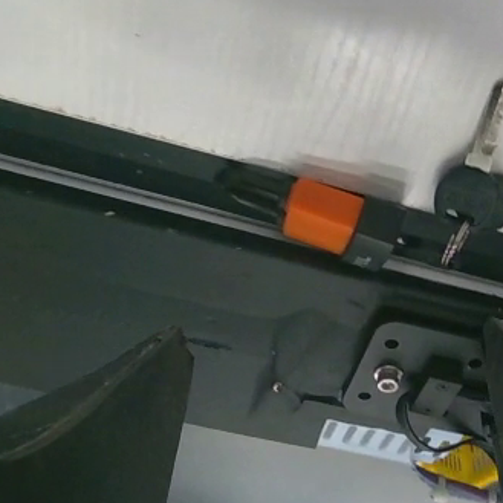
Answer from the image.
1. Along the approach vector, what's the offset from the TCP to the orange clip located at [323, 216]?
About 6.6 centimeters
